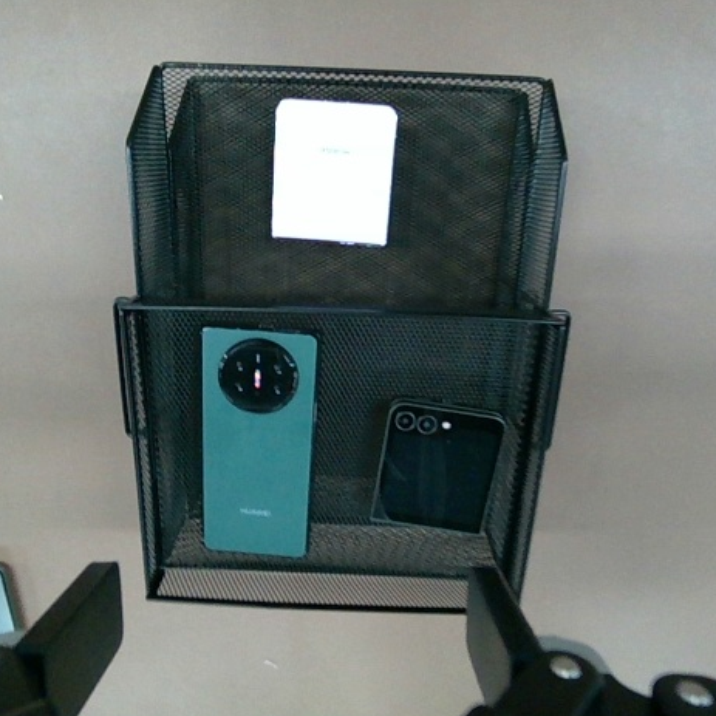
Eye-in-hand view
(1) Set the gripper width for the green phone near (260,443): how wide is it? No need to be exact.
Solution: 3 in
(2) How wide do my fingers need to spread to hold the black phone near (436,466)? No need to be exact.
Solution: 3 in
(3) Kindly provide the distance between the green phone near (260,443) and the lilac phone near (334,170). No need to be exact.
Solution: 7 in
